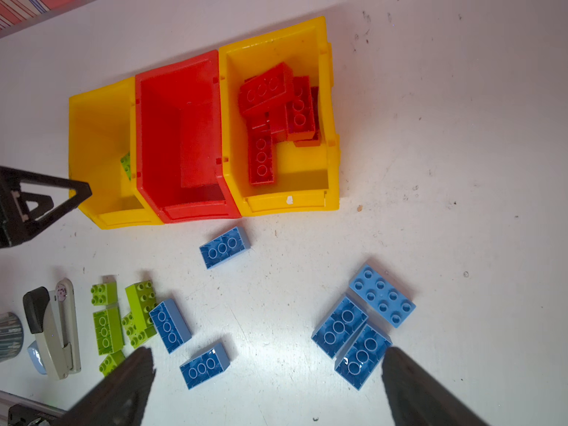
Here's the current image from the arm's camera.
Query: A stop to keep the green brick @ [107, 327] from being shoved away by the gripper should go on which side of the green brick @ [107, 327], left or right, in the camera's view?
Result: left
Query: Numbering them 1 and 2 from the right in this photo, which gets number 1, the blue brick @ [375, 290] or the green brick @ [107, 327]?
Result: the blue brick
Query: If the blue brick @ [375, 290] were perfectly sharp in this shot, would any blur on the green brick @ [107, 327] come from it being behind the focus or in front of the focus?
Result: behind the focus
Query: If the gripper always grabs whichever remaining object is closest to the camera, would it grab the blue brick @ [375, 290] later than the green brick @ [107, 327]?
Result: no
